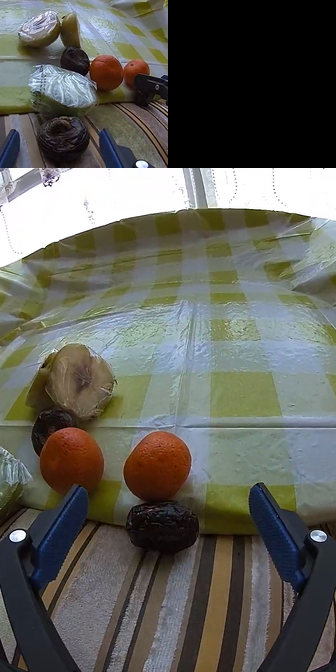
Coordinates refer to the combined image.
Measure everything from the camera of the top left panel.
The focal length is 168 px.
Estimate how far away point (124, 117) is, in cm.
17.9
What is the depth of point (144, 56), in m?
0.324
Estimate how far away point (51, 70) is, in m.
0.165
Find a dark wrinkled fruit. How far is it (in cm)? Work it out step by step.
Location: (63, 138)
Edge pixels: (38, 140), (89, 138)
Size in pixels = sqrt((89 - 38)^2 + (140 - 138)^2) = 51 px
True size ≈ 3.7 cm
Depth = focal length * true size / size in pixels = 168 * 3.7 / 51 = 12.2 cm
